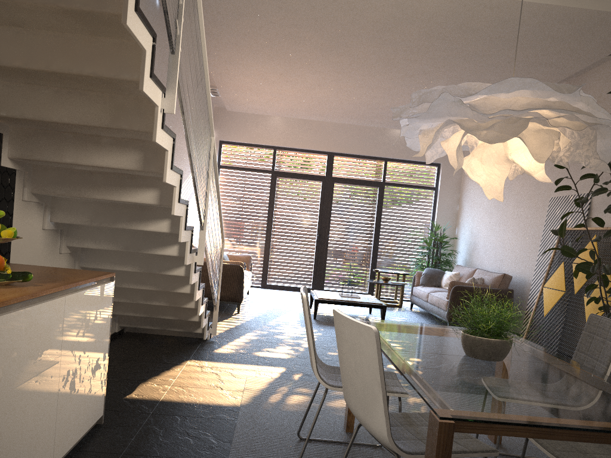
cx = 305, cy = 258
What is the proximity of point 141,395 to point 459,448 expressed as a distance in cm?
237

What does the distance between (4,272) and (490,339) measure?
2092 millimetres

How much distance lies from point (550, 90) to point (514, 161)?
37cm

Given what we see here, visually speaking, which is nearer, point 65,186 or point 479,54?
point 65,186

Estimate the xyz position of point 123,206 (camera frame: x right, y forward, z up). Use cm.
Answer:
(-120, 349, 34)

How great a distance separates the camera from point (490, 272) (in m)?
8.17

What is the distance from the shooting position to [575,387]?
210cm

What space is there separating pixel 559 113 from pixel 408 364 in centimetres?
128

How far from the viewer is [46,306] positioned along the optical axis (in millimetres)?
2168

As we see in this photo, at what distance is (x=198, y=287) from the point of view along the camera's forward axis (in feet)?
14.6

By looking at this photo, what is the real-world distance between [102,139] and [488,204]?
7.75 metres

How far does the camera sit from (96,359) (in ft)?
9.37

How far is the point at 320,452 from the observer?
9.68ft

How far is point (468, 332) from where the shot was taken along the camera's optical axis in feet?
8.02

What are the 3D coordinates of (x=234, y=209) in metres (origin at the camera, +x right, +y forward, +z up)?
(-1.46, 10.82, 0.99)

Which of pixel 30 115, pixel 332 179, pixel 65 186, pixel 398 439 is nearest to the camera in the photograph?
pixel 398 439

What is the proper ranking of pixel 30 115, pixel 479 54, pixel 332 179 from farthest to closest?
pixel 332 179, pixel 479 54, pixel 30 115

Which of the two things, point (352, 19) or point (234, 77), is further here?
point (234, 77)

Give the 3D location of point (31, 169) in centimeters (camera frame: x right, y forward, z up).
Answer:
(-164, 315, 53)

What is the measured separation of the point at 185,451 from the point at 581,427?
1.98 m

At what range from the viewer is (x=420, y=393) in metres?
1.80

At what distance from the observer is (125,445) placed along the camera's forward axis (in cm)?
282

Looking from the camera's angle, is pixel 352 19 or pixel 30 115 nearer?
pixel 30 115
